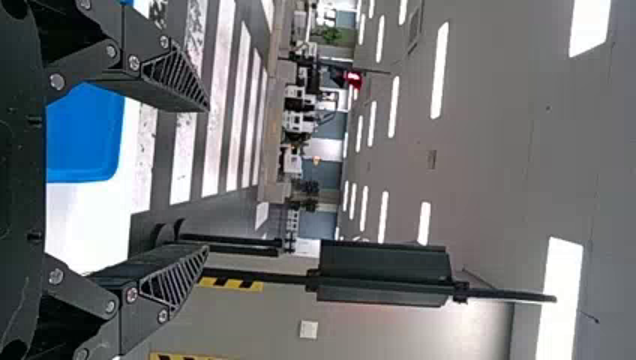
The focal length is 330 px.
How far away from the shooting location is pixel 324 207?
11.730 m

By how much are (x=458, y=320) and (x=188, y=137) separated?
257.4 cm

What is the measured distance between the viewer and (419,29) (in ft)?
17.728

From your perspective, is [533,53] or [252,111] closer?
[533,53]

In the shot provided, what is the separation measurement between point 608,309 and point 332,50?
10305 millimetres

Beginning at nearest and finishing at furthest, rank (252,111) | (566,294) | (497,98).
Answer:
(566,294) → (497,98) → (252,111)

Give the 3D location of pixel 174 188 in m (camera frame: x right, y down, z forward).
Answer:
(-1.138, 0.080, 2.561)

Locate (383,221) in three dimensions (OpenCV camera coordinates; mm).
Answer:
(1308, 875, 6594)

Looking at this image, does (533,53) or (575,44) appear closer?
(575,44)

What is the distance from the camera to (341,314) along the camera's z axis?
2.368m

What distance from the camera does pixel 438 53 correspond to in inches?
174.56

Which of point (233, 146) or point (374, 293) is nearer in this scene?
point (374, 293)

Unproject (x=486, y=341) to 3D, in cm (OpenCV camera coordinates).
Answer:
(124.8, 121.4, 239.2)

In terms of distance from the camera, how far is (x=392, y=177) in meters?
6.246

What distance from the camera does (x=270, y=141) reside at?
676.3 centimetres

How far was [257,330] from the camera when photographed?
7.712 ft

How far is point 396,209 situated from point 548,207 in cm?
357.5

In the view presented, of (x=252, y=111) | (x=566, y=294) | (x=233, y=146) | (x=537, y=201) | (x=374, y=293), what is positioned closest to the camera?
(x=374, y=293)

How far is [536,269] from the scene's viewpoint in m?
2.248

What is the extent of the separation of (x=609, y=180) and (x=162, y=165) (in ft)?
9.108

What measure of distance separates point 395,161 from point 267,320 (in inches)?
175.62

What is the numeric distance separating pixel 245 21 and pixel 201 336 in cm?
371.4

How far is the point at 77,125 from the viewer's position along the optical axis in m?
0.395
